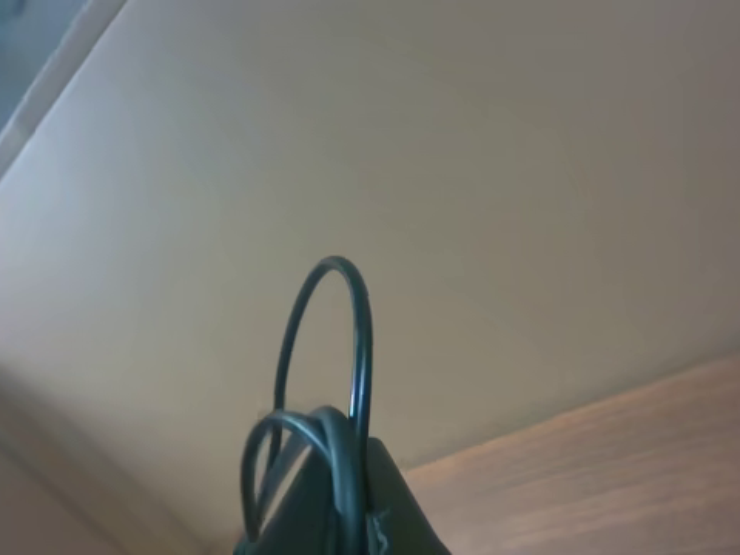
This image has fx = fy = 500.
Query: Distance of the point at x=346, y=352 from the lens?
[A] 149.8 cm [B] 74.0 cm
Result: [B] 74.0 cm
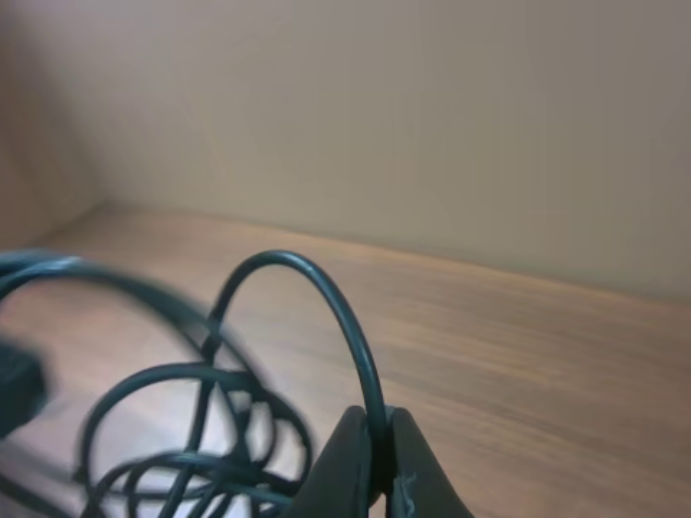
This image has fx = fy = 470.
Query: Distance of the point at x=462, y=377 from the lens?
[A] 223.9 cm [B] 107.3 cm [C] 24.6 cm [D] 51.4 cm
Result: [D] 51.4 cm
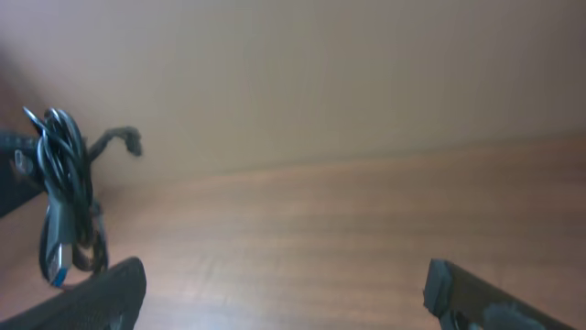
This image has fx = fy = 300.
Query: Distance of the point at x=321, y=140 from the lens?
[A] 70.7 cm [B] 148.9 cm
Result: [A] 70.7 cm
